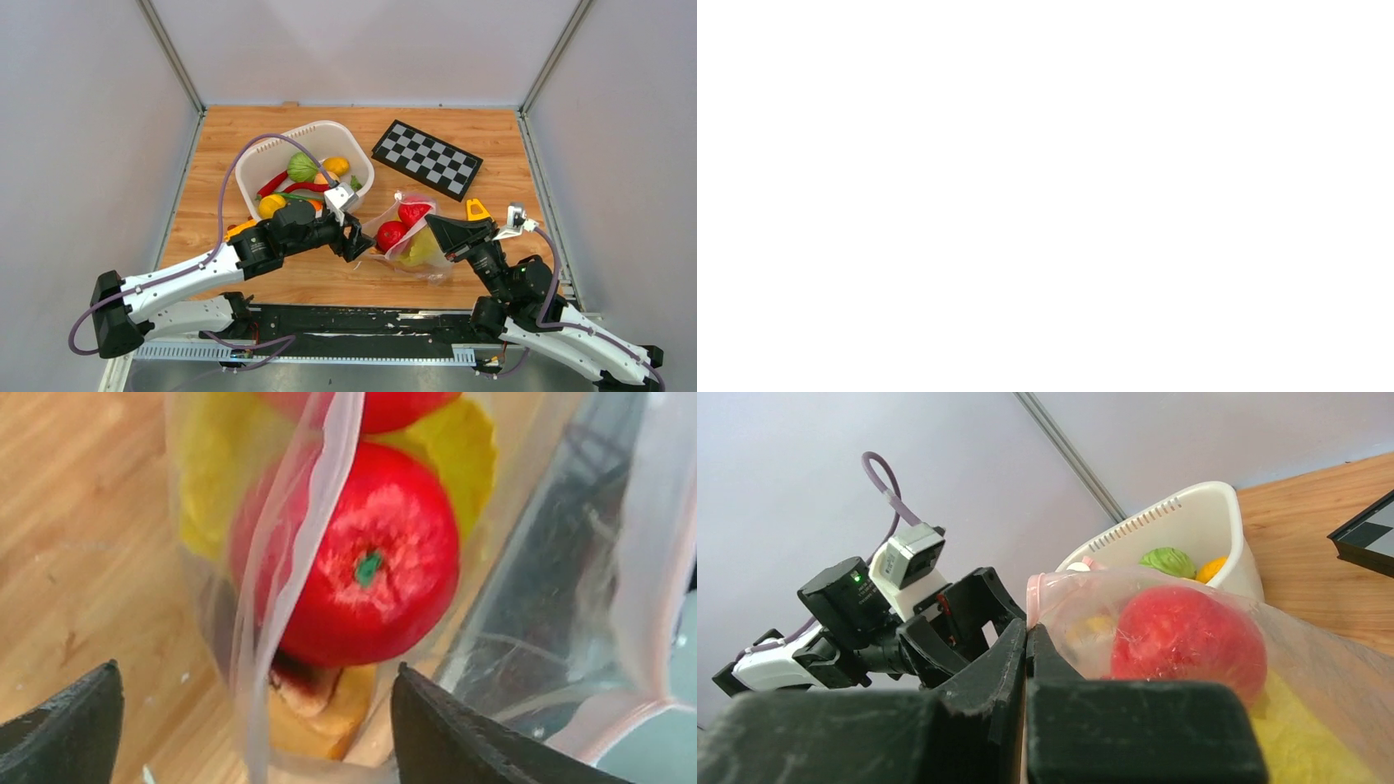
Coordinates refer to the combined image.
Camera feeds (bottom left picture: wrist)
**Where does the glossy red toy apple at (368, 557) sit, left or right, with respect to the gripper?**
right

**How far should the end effector advance along its axis to be level with the glossy red toy apple at (368, 557)? Use centimeters.**
3 cm

